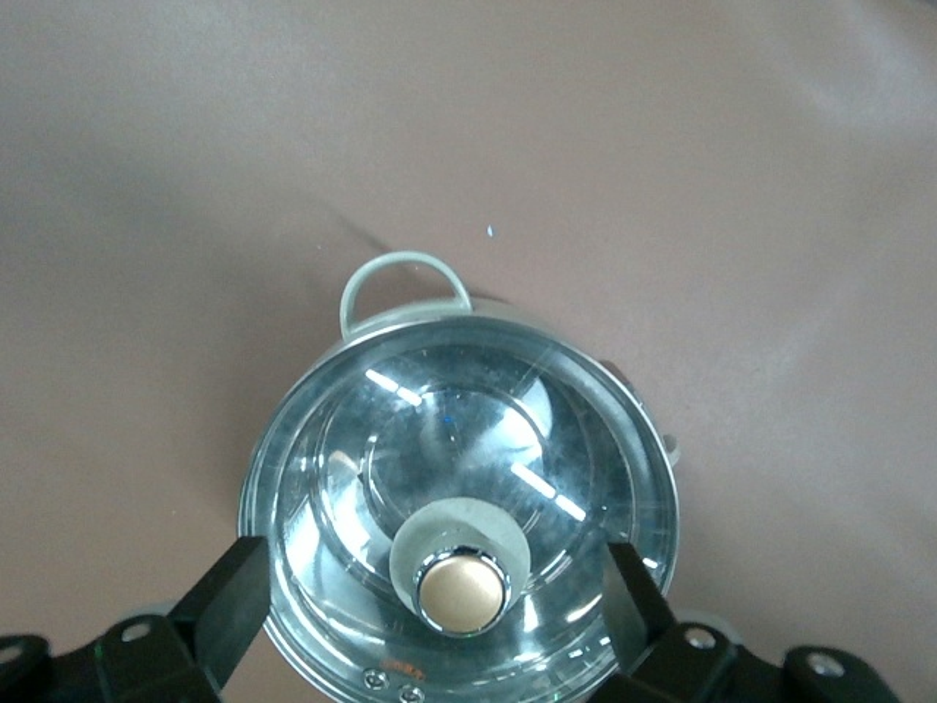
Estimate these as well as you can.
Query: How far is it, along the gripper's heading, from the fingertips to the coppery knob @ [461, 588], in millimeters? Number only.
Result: 81
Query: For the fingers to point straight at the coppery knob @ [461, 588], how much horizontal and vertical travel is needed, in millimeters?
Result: right: 5, then down: 46
